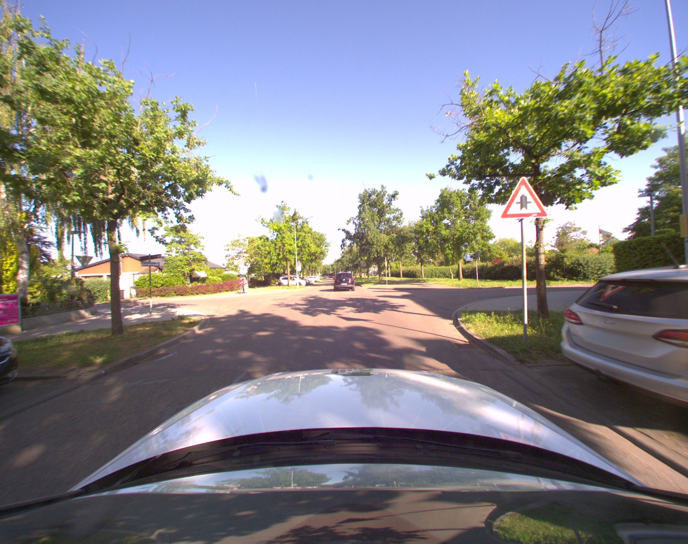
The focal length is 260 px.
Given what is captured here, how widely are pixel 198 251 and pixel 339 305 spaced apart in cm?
2533

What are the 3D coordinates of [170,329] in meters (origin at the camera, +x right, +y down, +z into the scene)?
(-5.45, 1.79, 7.88)

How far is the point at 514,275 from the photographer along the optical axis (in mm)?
26641

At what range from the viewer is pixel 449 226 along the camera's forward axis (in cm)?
2688

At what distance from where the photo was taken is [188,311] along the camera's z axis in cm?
1310

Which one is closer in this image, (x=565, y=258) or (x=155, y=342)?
(x=155, y=342)

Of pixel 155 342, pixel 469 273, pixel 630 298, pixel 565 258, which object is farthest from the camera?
pixel 469 273

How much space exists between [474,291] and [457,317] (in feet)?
32.1

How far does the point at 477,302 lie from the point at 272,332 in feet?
28.8

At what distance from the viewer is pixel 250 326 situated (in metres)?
8.17

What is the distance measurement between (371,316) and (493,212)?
23865mm

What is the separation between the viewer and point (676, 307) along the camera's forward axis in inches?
91.2

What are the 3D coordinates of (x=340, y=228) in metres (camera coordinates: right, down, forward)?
(-1.20, -5.95, 36.79)

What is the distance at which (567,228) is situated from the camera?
21.0 meters

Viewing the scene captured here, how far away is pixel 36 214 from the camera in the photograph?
32.7ft

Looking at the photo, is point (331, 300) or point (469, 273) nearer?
point (331, 300)

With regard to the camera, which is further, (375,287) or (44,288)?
(375,287)

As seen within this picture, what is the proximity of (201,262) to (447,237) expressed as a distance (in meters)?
27.1

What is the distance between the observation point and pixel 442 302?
38.4ft

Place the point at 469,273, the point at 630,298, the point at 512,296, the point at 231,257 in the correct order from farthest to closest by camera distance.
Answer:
the point at 231,257
the point at 469,273
the point at 512,296
the point at 630,298

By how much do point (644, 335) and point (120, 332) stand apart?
411 inches

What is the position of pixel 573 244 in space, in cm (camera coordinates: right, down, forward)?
(1887, -218, 2166)

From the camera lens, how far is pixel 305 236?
33053mm
